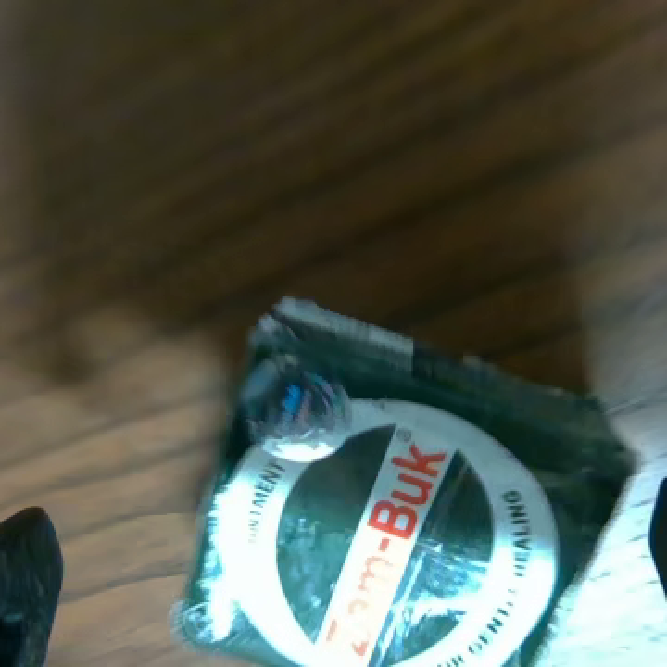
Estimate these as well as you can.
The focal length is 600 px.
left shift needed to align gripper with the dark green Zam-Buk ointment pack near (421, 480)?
No
